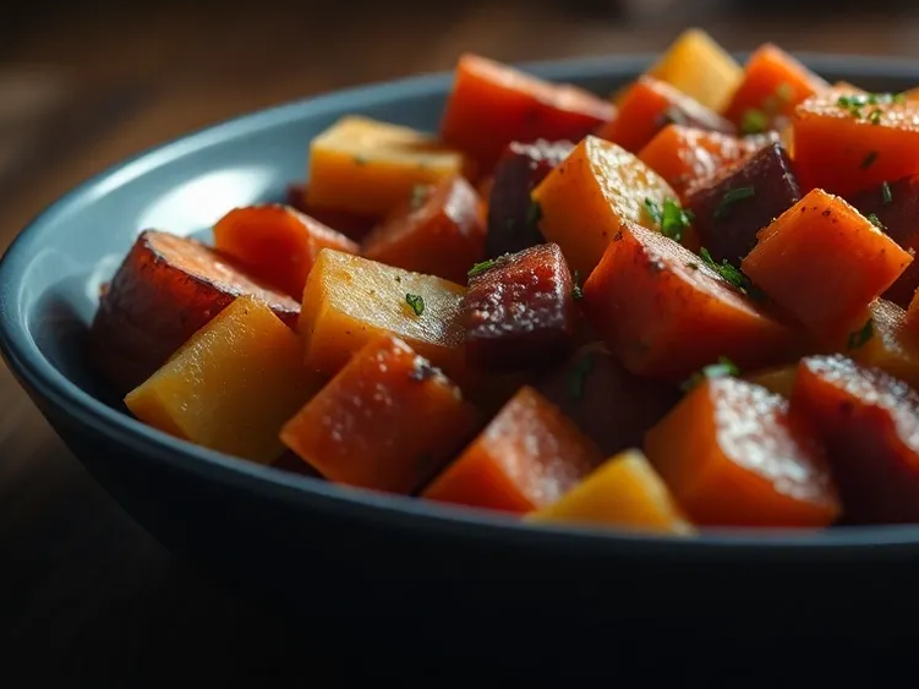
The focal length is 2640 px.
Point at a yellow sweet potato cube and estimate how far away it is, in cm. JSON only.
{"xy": [231, 384], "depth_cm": 44.4}
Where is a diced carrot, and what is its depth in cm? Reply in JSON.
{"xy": [677, 311], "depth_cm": 42.6}
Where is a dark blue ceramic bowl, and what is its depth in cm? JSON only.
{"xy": [723, 581], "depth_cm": 36.8}
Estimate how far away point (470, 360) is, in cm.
43.9
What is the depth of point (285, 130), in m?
0.566
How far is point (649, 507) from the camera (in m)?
0.383
